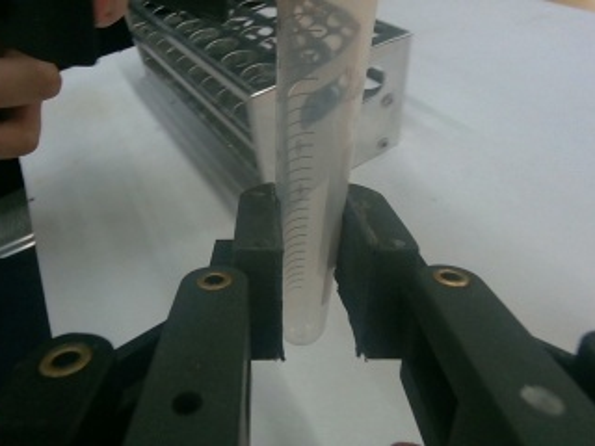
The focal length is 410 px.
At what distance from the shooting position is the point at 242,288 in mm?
69

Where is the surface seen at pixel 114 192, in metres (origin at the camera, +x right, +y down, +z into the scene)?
(-0.124, -0.021, 0.268)

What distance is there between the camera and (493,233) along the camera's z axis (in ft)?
0.700

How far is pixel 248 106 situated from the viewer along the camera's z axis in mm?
195

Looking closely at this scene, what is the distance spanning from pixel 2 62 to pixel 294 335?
0.555 feet

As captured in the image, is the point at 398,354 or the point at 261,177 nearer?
the point at 398,354

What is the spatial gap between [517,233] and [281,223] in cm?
17.1

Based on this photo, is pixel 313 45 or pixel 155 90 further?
pixel 155 90

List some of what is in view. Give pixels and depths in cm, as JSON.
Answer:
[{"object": "tube", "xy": [315, 140], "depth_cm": 7.1}]

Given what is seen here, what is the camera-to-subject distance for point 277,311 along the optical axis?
7.8 centimetres

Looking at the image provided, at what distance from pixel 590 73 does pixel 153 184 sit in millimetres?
328

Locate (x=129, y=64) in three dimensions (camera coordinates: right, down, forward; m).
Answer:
(-0.172, -0.163, 0.404)

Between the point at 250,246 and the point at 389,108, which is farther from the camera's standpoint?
the point at 389,108

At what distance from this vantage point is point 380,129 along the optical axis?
25.1 centimetres

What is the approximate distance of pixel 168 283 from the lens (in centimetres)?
21.1

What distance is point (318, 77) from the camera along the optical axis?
0.064 m

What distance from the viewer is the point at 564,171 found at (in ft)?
0.786

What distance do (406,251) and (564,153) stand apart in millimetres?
228
